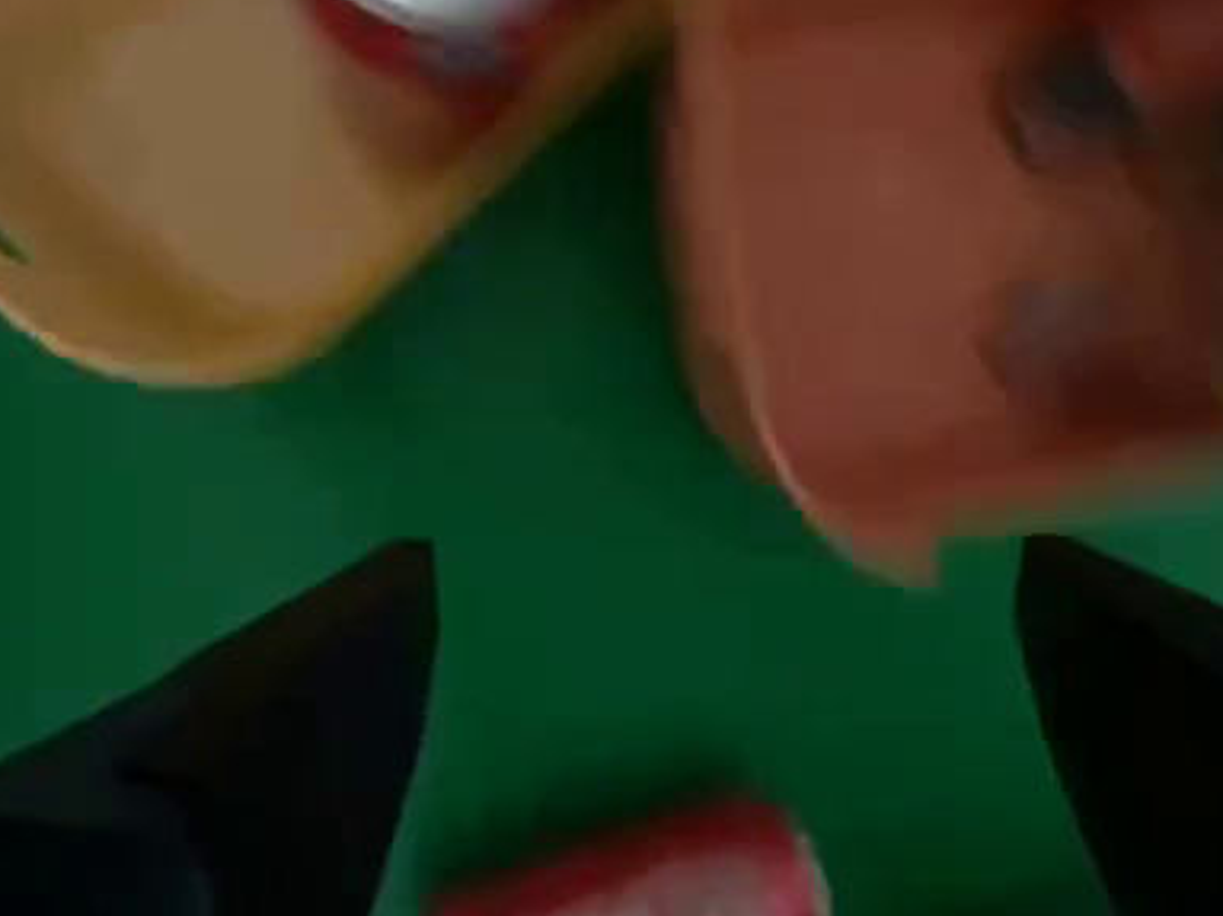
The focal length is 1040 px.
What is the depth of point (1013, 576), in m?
0.383
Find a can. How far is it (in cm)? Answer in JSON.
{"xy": [630, 901], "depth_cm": 30.0}
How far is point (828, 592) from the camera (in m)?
0.370
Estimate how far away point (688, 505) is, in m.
0.362
